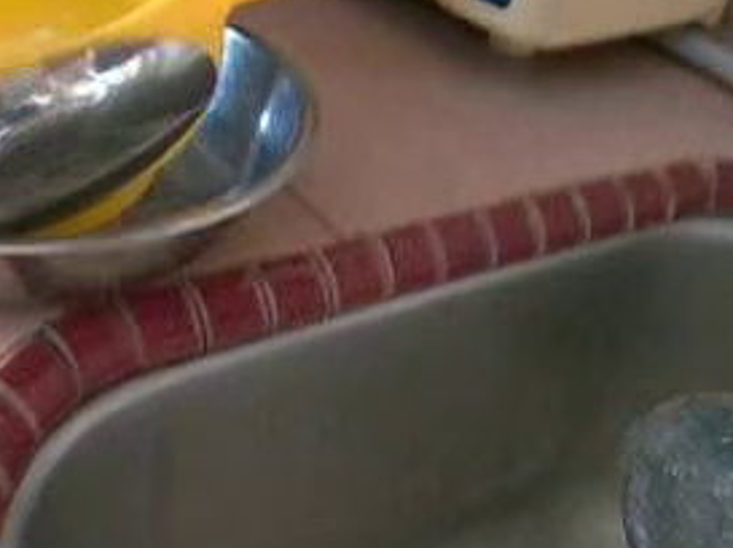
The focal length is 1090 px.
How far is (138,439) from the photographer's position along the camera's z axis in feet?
0.856

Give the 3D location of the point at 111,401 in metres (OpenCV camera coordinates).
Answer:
(-0.061, 0.030, 0.250)

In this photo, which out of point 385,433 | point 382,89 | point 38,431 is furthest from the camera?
point 382,89

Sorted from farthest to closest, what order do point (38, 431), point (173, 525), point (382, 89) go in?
point (382, 89) > point (173, 525) > point (38, 431)

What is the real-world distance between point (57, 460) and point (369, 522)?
0.464 ft

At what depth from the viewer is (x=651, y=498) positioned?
0.095m

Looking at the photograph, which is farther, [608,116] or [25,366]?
[608,116]

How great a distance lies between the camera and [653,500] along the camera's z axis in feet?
0.311

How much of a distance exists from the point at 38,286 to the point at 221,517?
96mm

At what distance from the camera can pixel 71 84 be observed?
8.81 inches

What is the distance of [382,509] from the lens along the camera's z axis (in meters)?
0.352

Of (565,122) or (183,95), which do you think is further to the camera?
(565,122)

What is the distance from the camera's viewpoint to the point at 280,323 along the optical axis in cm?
27.9

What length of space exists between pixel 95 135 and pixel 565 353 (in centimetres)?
19.3

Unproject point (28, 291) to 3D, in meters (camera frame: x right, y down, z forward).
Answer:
(-0.078, 0.004, 0.242)

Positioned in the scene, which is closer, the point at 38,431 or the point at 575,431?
the point at 38,431

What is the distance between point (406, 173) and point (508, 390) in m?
0.079

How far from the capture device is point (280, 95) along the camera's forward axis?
0.301 metres

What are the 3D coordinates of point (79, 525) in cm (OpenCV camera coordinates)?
(-7.0, 6.1, 25.1)

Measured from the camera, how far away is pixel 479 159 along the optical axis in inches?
13.80

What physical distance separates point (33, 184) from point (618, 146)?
0.216m

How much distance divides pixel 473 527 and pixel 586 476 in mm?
49

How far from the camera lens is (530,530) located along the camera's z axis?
40.8 centimetres
